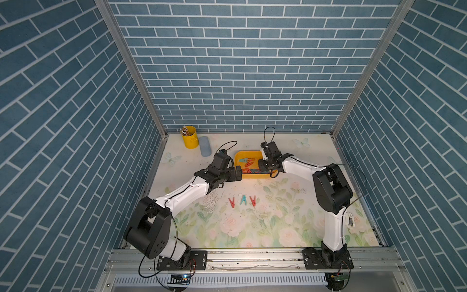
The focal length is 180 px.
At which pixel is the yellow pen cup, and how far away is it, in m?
(191, 141), 1.077 m
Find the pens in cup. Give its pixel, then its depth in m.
(184, 131), 1.000 m
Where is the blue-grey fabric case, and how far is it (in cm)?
(205, 147), 112.0 cm
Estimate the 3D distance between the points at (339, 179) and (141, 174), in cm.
97.7
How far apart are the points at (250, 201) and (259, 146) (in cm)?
38.0
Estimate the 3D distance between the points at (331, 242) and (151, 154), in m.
1.05
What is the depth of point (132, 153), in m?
0.92
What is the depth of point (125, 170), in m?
0.86
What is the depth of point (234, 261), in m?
0.77
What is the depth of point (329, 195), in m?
0.54
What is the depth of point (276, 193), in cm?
95.1
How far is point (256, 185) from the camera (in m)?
0.98
